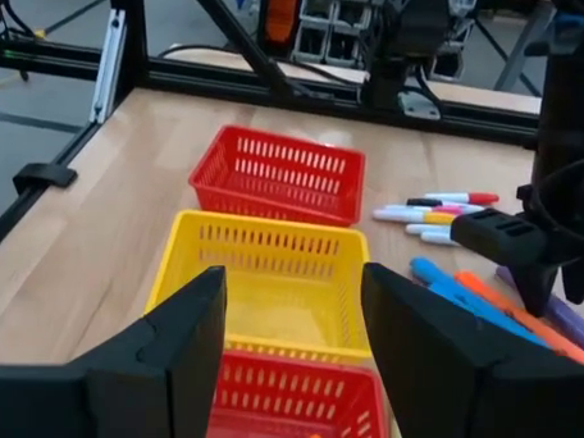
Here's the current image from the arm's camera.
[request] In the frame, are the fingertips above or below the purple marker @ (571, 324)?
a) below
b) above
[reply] b)
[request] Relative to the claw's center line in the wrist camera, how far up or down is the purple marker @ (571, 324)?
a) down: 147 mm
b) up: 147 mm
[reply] a)
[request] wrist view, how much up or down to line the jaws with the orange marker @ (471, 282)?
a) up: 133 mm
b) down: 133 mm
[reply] b)
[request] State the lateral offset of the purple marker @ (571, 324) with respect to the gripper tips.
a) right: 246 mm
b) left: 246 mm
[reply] a)
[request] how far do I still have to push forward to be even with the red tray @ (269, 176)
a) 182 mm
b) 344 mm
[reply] b)
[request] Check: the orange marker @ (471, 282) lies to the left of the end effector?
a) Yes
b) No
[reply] b)
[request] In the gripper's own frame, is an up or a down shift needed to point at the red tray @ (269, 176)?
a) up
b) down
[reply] b)
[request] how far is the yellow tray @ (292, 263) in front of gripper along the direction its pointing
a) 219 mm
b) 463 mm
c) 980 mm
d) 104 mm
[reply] a)
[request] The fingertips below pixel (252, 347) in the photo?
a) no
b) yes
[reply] a)
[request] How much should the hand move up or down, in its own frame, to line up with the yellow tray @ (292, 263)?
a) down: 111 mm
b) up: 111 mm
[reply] a)
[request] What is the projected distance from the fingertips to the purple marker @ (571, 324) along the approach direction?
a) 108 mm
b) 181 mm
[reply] b)
